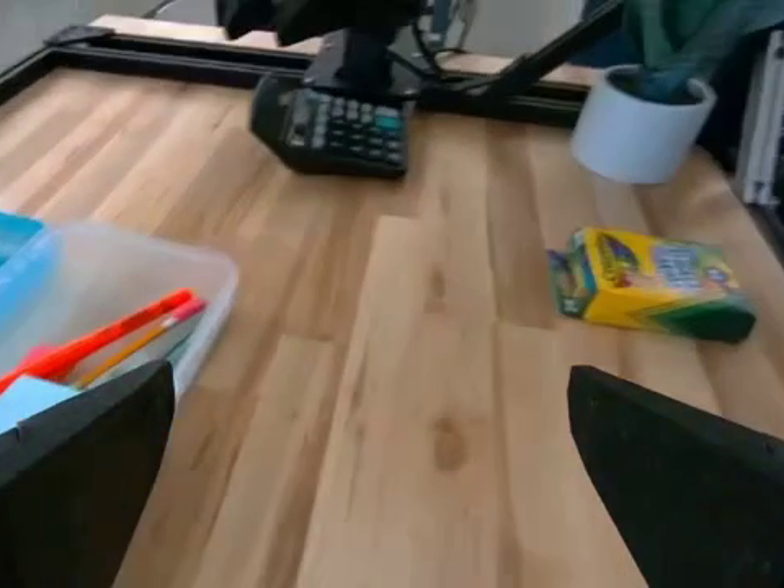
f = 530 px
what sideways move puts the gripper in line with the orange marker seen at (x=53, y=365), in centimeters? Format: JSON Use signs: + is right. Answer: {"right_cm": -16.4}
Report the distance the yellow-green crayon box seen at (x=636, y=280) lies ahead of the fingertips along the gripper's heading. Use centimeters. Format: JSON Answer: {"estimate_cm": 23.3}
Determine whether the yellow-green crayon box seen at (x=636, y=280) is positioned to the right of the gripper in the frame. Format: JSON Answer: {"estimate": true}
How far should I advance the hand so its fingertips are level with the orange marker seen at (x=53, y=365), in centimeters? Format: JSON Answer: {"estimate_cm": 16.2}
